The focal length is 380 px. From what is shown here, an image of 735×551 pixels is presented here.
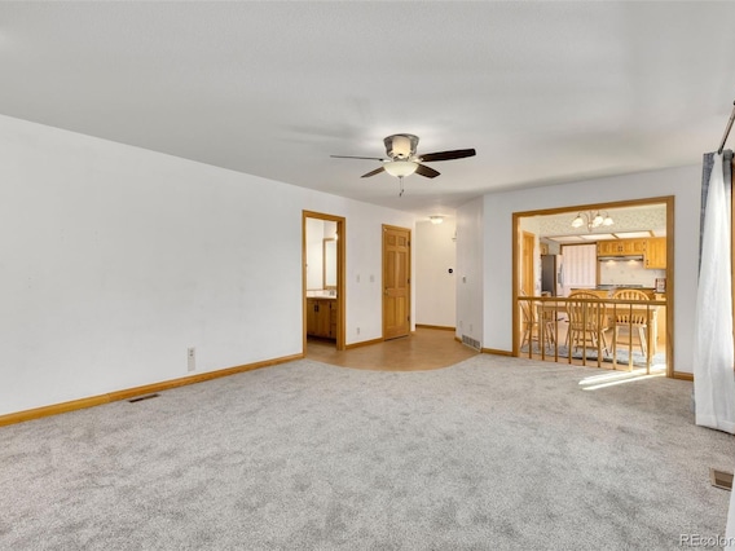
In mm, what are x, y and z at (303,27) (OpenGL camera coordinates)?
(-339, 1295, -1995)

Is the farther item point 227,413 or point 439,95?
point 227,413

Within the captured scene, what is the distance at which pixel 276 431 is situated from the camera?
2965 mm

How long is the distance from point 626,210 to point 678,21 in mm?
7034

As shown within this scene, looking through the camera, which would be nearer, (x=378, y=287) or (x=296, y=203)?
(x=296, y=203)

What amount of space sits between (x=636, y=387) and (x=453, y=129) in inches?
135

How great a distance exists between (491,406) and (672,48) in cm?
290

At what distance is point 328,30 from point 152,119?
6.37 feet

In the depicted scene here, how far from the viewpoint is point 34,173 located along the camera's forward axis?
3.18m

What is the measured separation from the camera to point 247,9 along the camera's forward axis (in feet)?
6.08

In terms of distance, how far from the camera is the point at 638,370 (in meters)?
5.10

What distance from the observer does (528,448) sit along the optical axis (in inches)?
109

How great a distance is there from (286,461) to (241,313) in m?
2.64

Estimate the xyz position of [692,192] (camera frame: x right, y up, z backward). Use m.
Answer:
(3.82, 0.98, -4.72)

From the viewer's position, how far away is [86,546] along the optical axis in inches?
65.7

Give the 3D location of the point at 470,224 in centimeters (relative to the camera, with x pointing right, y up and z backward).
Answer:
(176, 88, -674)

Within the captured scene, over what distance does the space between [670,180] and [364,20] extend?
4.67 metres

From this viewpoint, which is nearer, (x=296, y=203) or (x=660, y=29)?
(x=660, y=29)

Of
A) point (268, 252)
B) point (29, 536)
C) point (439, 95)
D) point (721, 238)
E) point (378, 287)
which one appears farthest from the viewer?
point (378, 287)

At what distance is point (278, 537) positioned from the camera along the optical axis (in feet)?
5.81

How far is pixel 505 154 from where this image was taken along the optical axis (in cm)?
410

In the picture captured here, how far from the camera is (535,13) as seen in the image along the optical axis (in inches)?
76.1

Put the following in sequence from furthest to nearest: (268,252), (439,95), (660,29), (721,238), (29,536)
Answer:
(268,252) → (721,238) → (439,95) → (660,29) → (29,536)
